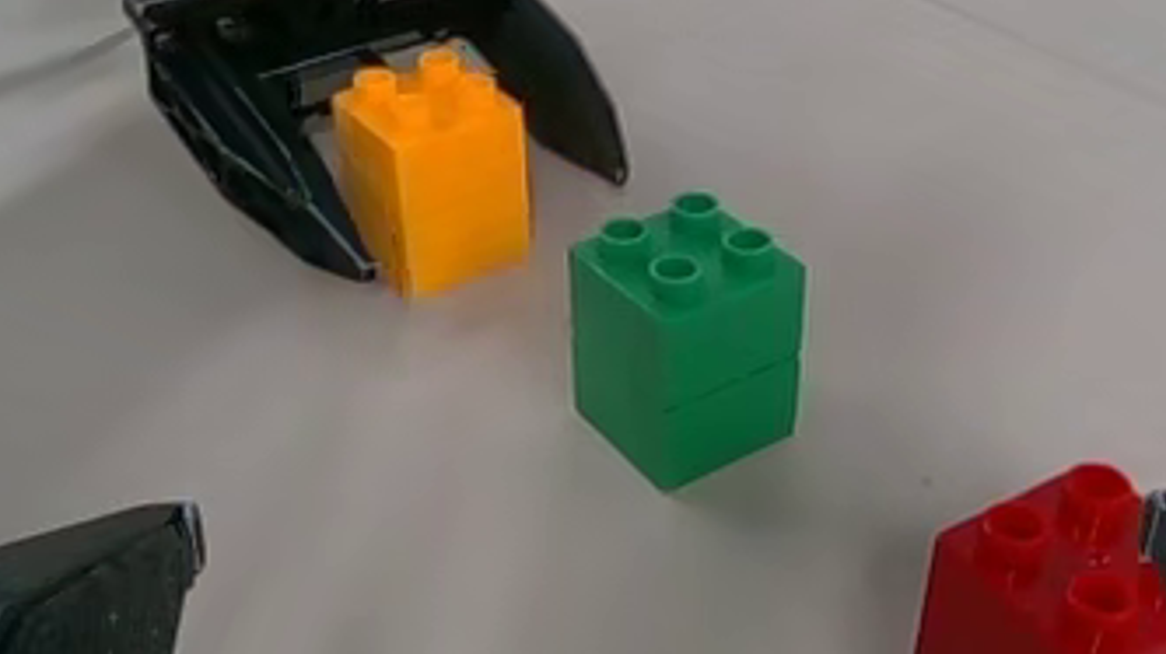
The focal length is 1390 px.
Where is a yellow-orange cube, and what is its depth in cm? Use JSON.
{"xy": [435, 190], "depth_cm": 29.6}
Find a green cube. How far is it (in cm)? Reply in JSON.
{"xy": [684, 295], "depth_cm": 23.7}
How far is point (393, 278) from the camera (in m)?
0.312
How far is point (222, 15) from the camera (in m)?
0.321
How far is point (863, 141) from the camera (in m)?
0.361
